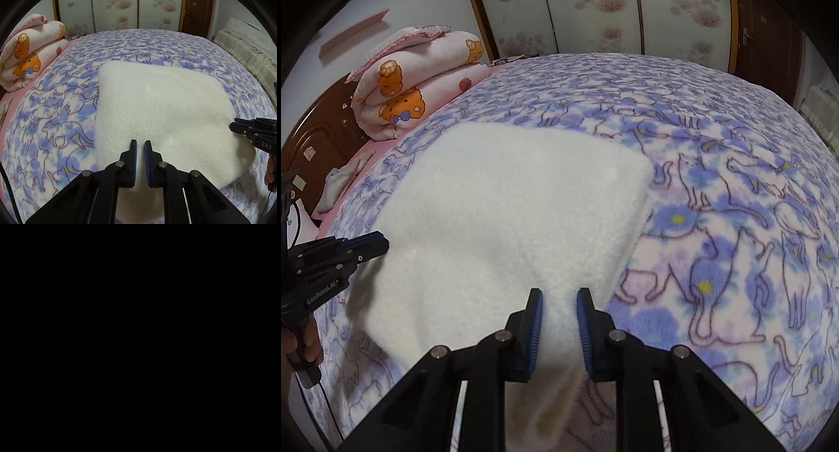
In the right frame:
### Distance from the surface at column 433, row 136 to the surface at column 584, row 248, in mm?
531

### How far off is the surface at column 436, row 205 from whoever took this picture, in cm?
18.2

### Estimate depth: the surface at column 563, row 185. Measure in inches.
6.7

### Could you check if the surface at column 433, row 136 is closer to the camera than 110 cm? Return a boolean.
true

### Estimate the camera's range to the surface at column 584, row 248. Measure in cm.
14.6

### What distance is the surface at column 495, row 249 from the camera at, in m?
0.152

